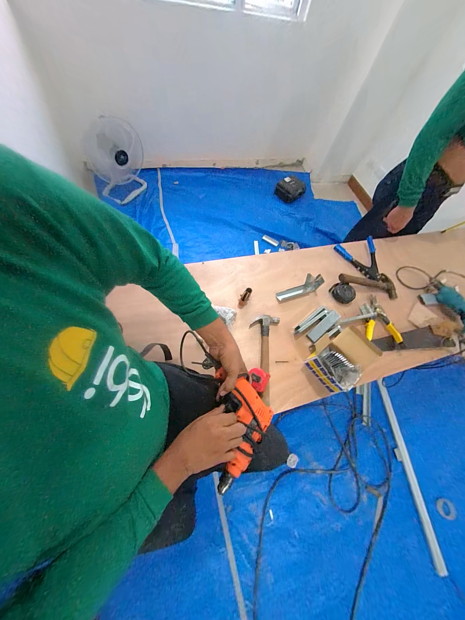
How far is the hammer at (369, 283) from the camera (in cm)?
90.3
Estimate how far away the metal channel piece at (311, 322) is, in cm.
79.0
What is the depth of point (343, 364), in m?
0.65
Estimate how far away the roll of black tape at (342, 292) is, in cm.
87.1
